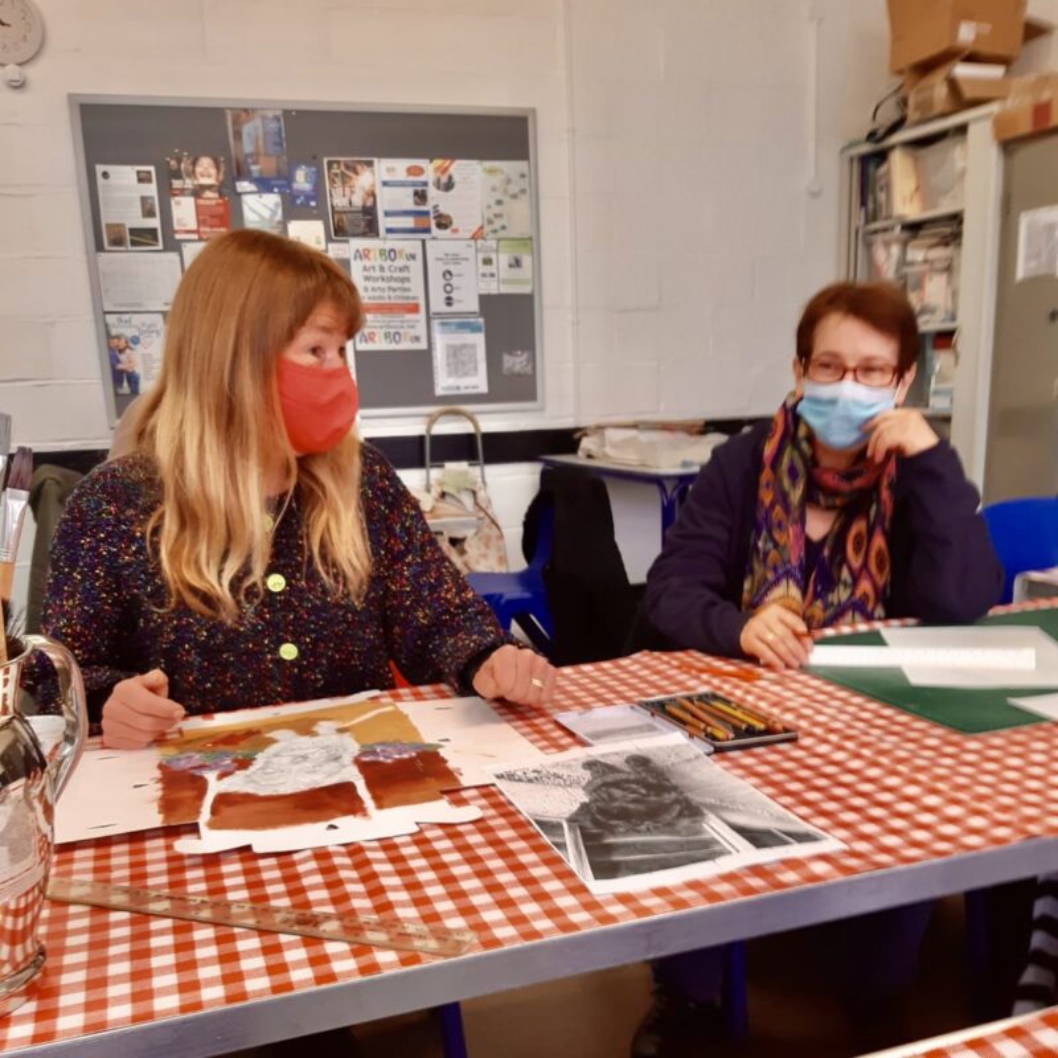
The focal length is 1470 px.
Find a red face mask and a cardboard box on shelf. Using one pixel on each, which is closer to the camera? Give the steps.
Red face mask: at (316, 405), depth ≈ 182.0 cm
Cardboard box on shelf: at (950, 90), depth ≈ 344.2 cm
Compare the depths: 182.0 < 344.2
Answer: red face mask
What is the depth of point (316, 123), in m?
3.451
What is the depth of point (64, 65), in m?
3.255
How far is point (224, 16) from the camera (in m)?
3.346
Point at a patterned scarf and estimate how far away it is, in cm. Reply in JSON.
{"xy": [845, 542], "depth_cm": 206.3}
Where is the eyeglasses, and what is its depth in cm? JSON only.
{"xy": [857, 372], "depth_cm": 202.1}
